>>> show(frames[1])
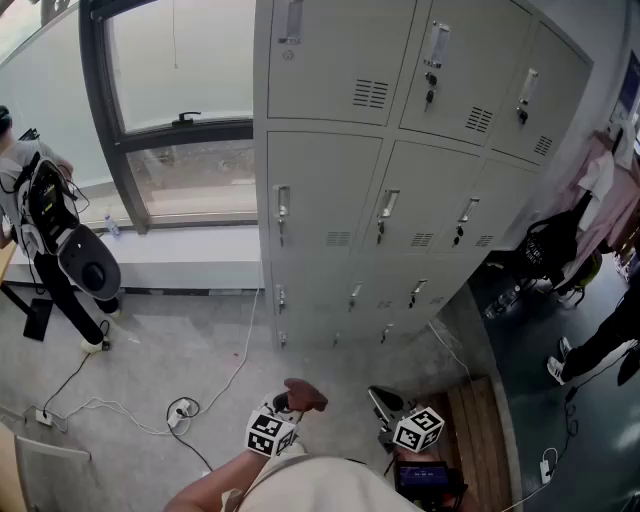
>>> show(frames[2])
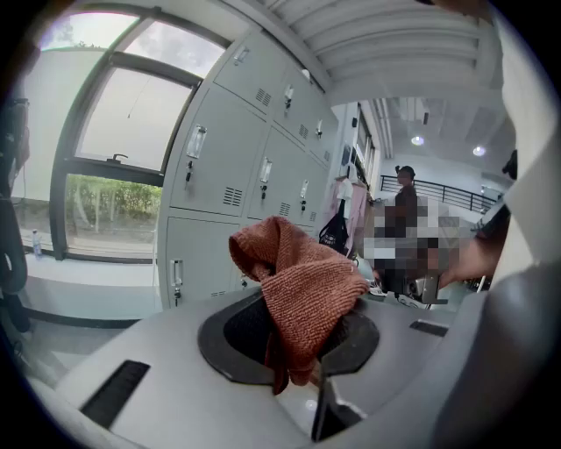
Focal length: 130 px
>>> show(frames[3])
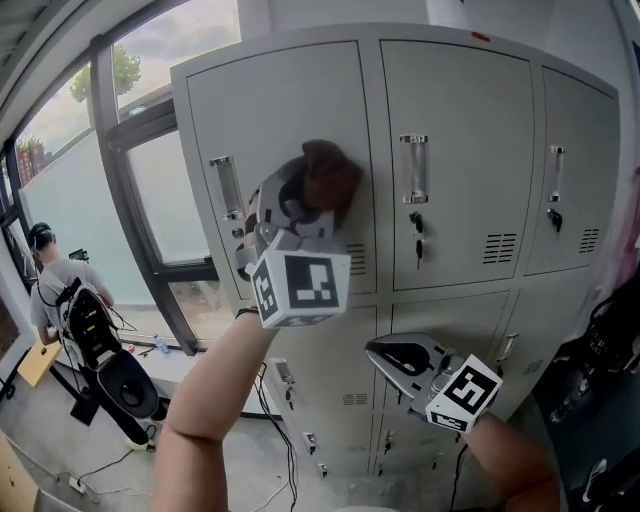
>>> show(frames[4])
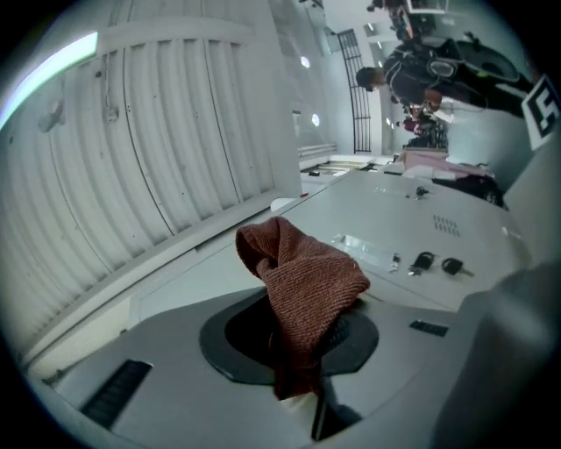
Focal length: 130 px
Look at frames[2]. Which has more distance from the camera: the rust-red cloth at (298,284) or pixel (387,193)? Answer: Pixel (387,193)
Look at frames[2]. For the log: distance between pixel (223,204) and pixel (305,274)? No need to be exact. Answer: 448 millimeters
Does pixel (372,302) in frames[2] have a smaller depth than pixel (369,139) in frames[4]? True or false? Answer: True
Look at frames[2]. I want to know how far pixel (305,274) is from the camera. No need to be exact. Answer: 70 millimeters
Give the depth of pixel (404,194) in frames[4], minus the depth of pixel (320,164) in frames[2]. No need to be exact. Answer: -495 millimeters
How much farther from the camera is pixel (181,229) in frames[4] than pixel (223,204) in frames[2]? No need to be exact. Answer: 591 millimeters
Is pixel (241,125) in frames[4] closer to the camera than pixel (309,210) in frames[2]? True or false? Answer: False
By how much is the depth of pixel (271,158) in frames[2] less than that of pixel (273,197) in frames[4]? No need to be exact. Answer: 939 millimeters
